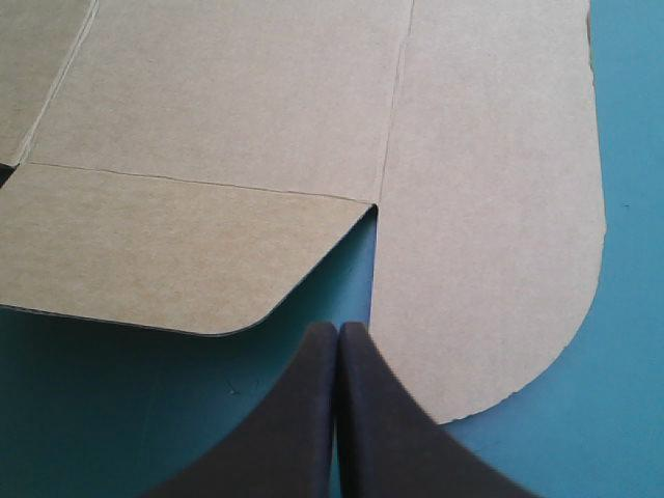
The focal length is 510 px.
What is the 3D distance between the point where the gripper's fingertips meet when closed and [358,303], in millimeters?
95

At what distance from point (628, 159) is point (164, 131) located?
0.219 m

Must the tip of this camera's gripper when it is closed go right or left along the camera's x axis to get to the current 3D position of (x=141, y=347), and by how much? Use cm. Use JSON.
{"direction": "left", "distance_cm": 8.1}

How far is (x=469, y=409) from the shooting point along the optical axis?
19.9 centimetres

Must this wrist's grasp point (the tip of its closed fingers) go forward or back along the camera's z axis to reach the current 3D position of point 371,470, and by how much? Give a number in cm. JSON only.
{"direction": "back", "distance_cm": 5.7}

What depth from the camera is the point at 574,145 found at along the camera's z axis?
0.783 feet

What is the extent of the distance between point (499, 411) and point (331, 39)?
19.4 cm

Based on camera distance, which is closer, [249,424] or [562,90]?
[249,424]

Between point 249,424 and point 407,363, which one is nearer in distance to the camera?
point 249,424

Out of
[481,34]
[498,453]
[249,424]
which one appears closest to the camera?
[249,424]

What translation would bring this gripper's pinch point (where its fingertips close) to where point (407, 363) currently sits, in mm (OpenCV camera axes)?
(29, 24, 84)

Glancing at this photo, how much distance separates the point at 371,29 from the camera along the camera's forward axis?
0.271 meters

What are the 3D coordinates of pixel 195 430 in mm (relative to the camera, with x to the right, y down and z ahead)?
(-53, 80, 202)

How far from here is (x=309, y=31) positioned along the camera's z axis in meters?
0.273

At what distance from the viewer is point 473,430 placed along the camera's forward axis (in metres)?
0.197

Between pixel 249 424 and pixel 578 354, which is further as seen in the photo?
pixel 578 354

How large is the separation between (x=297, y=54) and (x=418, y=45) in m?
0.063

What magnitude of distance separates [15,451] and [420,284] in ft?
0.578

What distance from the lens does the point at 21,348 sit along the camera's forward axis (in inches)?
8.67

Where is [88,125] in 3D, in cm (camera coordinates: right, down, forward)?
(-12.2, -5.0, 26.0)

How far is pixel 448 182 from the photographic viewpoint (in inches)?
9.27

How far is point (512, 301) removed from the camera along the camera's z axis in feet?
0.701

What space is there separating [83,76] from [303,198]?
0.459ft

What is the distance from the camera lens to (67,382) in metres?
0.213

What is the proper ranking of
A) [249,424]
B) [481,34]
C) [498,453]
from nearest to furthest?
[249,424] < [498,453] < [481,34]

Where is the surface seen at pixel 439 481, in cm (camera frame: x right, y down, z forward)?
(1.3, 3.1, 6.2)
